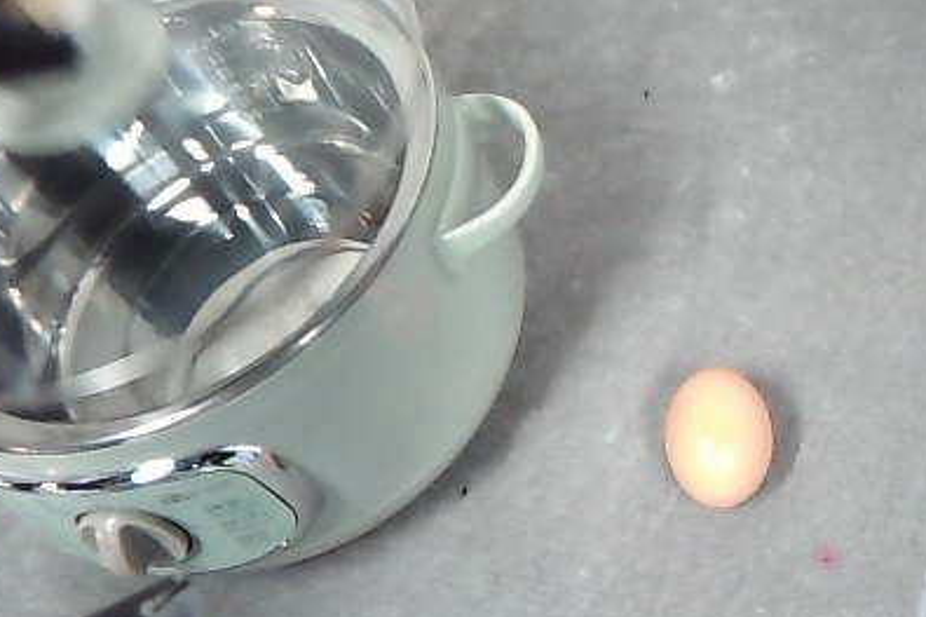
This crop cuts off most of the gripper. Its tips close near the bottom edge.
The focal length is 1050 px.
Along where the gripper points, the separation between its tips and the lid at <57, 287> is 32.9 centimetres.
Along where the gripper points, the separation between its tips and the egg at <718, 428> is 26.2 centimetres.
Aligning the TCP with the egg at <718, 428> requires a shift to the right.
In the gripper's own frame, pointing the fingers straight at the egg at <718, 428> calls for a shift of 5.3 centimetres right and 8.5 centimetres down.
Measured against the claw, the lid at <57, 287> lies left.
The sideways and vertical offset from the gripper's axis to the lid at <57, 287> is 22.5 centimetres left and 4.7 centimetres down.
